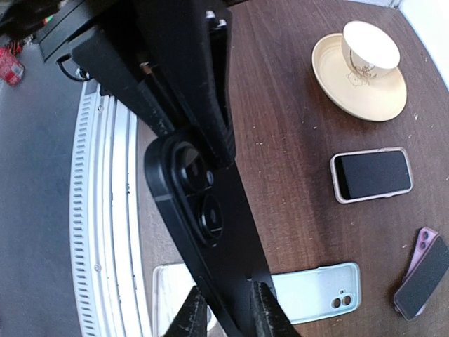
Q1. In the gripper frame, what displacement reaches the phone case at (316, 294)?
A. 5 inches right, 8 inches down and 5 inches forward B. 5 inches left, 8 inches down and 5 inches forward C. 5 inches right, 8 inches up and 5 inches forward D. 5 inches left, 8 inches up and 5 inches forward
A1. A

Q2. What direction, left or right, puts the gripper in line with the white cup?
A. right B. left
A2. A

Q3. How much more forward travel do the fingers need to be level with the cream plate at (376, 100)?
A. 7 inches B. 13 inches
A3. B

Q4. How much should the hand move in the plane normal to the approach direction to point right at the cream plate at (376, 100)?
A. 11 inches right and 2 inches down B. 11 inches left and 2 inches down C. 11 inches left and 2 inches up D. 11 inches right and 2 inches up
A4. D

